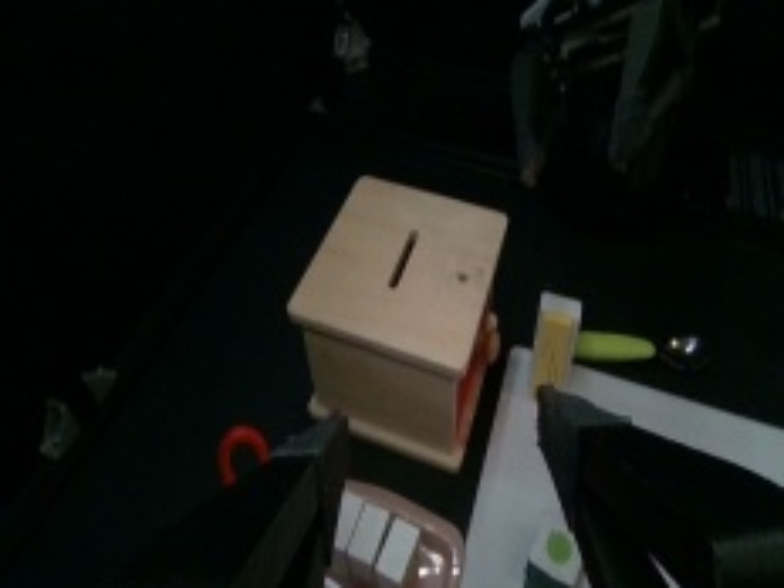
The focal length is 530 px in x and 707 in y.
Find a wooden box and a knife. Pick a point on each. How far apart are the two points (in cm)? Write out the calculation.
Wooden box: at (400, 315), depth ≈ 40.1 cm
Knife: at (606, 349), depth ≈ 50.1 cm
Gap across the image ≈ 19.0 cm
Depth gap = 50.1 - 40.1 = 10.0 cm
Total distance = √(gap across the image² + depth gap²) = √(19.0² + 10.0²) = 21.5 cm
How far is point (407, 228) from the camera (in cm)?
45.3
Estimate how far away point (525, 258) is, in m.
0.582
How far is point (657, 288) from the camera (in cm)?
55.7
